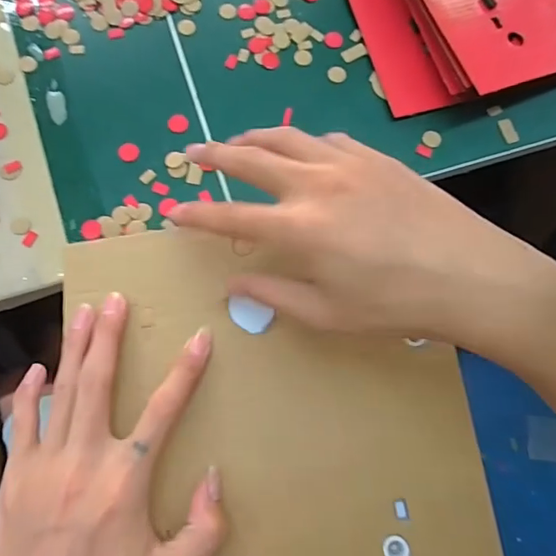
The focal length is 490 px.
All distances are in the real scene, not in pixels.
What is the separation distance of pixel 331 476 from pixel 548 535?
101.4 cm

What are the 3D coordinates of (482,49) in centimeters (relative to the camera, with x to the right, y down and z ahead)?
(14.7, -16.9, 36.8)

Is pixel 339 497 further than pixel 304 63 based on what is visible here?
No

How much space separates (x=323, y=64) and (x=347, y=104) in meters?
0.038

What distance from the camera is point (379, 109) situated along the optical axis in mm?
383

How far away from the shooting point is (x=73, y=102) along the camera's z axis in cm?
35.2

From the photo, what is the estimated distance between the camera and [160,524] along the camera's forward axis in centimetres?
24.8

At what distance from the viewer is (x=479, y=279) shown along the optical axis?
0.640ft

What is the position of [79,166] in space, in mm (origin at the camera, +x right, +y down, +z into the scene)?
(-147, -82, 342)

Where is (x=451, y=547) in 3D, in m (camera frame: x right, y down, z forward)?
(0.085, 0.135, 0.260)

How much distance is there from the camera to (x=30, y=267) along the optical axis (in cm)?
32.3

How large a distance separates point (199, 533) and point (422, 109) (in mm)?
328

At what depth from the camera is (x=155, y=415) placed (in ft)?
0.794

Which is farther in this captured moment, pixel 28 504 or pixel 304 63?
pixel 304 63

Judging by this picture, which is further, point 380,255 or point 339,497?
point 339,497

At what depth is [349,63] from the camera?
38.9 cm

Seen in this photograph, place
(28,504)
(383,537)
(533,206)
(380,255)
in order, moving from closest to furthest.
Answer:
(380,255), (28,504), (383,537), (533,206)

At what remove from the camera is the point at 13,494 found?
0.755ft

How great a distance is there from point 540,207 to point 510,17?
0.566 metres

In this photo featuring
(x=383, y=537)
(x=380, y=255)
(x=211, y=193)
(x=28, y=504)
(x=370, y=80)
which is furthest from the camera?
(x=370, y=80)

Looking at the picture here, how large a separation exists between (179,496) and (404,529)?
0.384 feet

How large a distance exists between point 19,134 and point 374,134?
0.268m

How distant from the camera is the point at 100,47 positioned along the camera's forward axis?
0.364m
